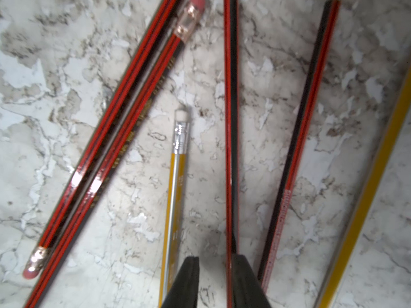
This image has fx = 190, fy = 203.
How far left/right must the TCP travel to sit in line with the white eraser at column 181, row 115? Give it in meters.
left: 0.014 meters
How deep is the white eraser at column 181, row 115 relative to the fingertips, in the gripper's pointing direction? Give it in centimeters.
2.7 centimeters
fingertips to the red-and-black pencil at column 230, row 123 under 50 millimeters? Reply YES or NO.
NO
